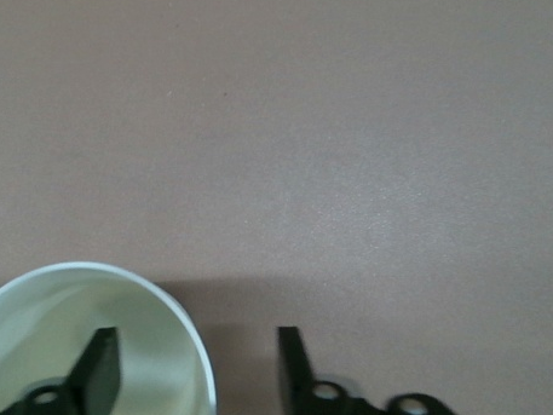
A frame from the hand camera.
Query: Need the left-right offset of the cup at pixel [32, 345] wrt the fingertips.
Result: 5.9 cm left
